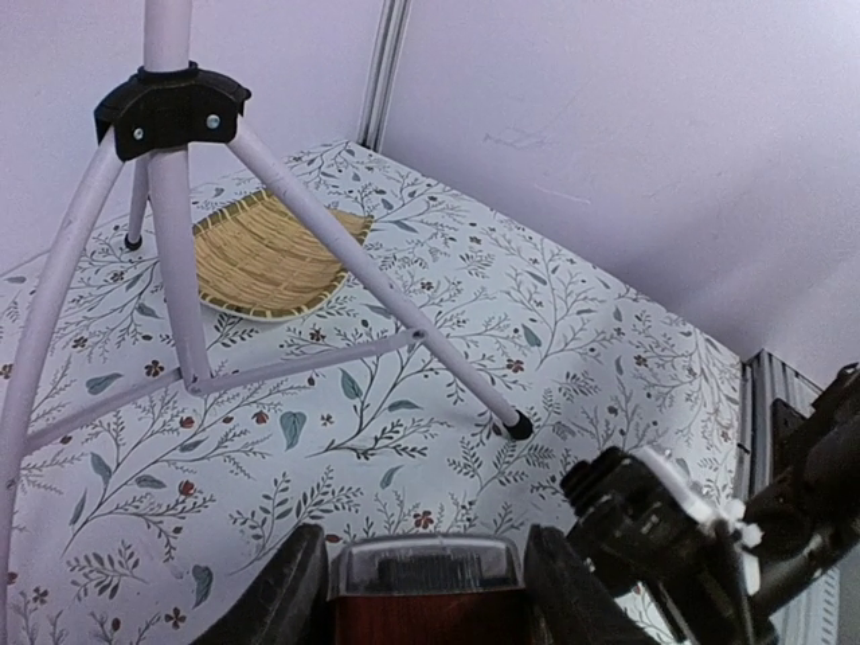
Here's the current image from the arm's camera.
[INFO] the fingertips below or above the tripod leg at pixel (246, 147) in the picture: Below.
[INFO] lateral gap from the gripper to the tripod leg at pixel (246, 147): Left: 7.5 cm.
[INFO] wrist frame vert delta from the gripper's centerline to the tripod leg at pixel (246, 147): Up: 7.7 cm.
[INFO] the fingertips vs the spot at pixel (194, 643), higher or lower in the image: Higher.
